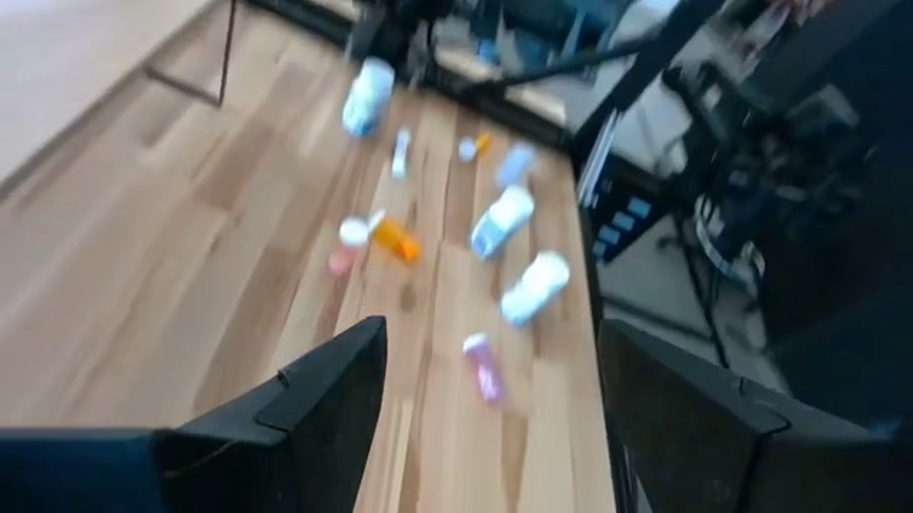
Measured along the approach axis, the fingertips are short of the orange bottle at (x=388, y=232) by 40 centimetres.
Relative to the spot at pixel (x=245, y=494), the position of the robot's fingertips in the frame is higher.
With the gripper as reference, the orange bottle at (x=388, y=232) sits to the left.
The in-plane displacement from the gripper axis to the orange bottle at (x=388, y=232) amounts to 9 centimetres left and 9 centimetres down.
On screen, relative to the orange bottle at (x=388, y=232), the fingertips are lower.
